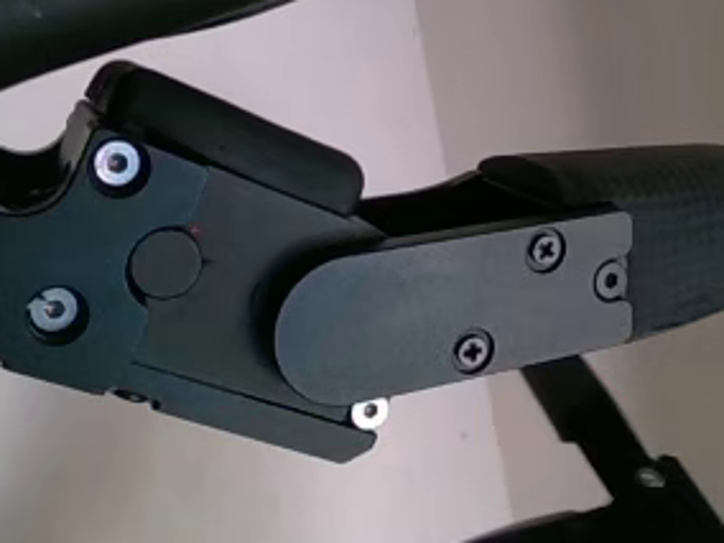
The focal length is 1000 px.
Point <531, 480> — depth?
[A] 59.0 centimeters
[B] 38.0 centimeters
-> A
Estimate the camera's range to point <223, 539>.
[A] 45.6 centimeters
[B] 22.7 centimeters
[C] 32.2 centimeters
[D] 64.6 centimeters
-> C
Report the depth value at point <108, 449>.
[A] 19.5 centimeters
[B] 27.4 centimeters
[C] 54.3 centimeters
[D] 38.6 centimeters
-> B
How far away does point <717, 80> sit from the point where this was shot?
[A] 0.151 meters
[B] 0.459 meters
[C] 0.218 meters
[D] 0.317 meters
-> B
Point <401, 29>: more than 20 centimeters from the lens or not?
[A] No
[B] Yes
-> B
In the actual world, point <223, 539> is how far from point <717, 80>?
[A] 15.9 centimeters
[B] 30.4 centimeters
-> B
